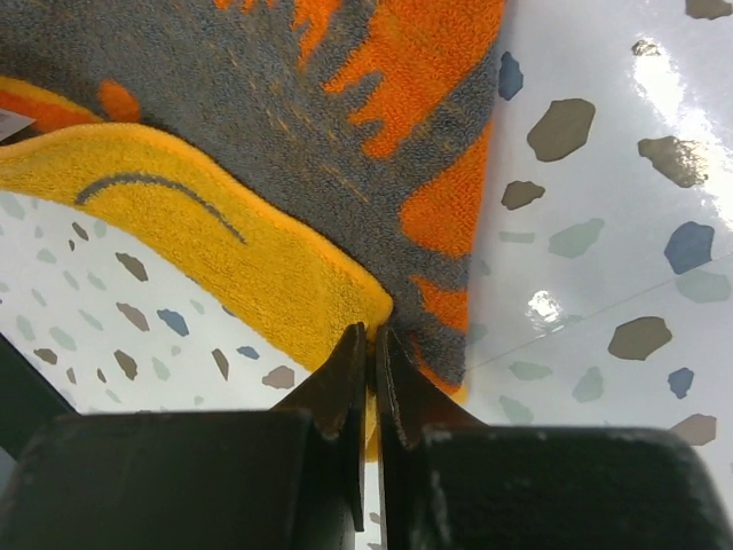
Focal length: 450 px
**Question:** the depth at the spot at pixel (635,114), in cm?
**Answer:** It's about 11.7 cm away.

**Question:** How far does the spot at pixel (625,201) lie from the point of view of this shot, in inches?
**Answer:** I'd say 5.0 in.

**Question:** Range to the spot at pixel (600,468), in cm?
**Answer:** Maybe 3.1 cm.

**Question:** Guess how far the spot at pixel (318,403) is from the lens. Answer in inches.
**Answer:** 3.3 in from the camera.

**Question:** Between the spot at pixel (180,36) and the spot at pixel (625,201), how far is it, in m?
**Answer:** My estimate is 0.139 m.

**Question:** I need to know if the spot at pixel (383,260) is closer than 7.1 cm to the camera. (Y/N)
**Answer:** N

